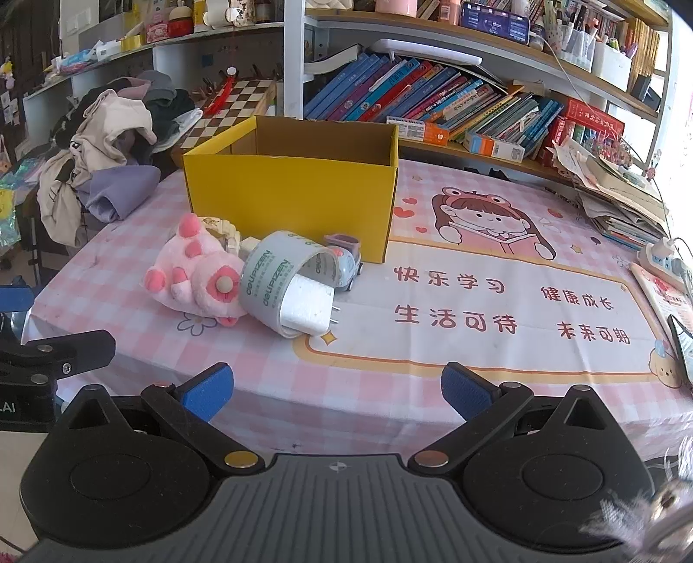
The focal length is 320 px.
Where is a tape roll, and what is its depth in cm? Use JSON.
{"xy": [282, 255], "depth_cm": 24.3}
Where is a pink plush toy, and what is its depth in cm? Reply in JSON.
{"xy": [193, 276], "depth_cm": 25.8}
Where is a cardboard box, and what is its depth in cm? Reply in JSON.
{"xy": [268, 174], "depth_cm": 31.7}
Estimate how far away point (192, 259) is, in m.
0.261
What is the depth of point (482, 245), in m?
0.419
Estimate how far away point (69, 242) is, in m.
0.518
